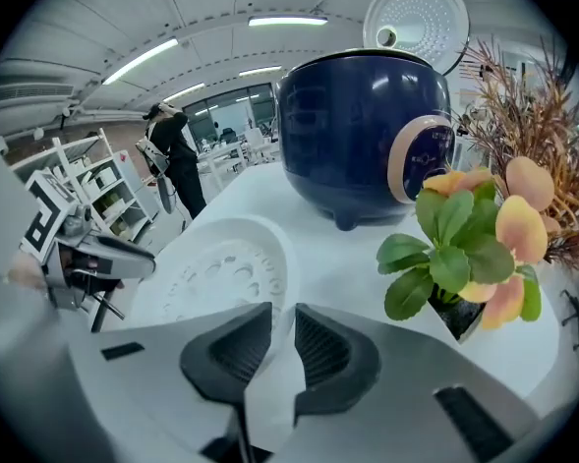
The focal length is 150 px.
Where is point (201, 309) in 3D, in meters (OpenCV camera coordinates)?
(-0.103, 0.092, 0.146)

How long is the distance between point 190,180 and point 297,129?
69.20 inches

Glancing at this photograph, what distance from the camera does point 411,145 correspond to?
0.10 metres

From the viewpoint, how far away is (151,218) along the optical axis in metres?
2.26

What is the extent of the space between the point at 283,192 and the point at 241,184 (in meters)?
0.19

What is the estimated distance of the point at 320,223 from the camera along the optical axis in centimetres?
24.6

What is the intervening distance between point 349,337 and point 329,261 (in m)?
0.13

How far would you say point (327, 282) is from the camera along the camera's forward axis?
0.547ft

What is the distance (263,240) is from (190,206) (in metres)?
1.92

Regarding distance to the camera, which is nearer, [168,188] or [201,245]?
[201,245]

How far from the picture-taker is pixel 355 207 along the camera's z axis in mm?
184

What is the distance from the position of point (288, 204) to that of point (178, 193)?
1819 millimetres

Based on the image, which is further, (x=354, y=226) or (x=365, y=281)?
(x=354, y=226)

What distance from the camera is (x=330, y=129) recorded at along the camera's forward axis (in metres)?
0.13

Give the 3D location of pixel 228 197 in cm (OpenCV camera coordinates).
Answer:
(-17.5, -10.0, 40.2)

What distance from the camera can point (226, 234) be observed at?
6.82 inches

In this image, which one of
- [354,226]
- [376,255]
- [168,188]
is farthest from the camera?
[168,188]

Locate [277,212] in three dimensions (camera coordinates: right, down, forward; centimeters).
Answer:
(-2.4, -3.7, 29.3)

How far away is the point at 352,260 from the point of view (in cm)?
18.2

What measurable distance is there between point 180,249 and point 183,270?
0.03 m

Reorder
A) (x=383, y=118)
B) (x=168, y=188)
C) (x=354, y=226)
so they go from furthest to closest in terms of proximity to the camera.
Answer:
(x=168, y=188) > (x=354, y=226) > (x=383, y=118)

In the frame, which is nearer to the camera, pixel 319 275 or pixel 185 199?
pixel 319 275

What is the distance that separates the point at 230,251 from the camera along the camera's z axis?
170mm
